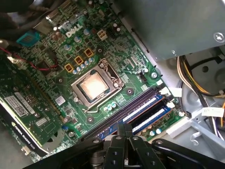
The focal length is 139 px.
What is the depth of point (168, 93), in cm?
19.4
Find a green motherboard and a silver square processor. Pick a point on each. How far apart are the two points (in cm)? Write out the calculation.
Green motherboard: pixel (116, 56), depth ≈ 20.5 cm
Silver square processor: pixel (93, 86), depth ≈ 20.6 cm
Difference across the image ≈ 5.5 cm
Depth difference = 20.6 - 20.5 = 0.1 cm
Straight-line distance = sqrt(difference across the image^2 + depth difference^2) = sqrt(5.5^2 + 0.1^2) = 5.5 cm
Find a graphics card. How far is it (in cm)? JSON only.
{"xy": [21, 109], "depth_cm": 15.4}
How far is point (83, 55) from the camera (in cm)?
20.7
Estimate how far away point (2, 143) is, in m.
0.207
